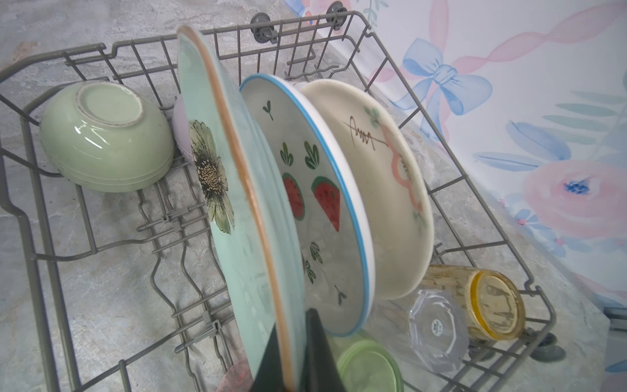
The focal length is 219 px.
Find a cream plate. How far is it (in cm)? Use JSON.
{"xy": [390, 189], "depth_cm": 15.8}
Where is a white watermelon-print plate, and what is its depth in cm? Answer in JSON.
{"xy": [323, 221], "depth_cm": 16.0}
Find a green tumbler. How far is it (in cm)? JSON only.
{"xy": [369, 367], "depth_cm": 18.0}
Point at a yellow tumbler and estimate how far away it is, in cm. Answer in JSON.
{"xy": [485, 306], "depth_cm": 22.3}
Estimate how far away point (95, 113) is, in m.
0.202
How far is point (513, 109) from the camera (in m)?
0.325
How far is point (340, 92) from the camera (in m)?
0.158
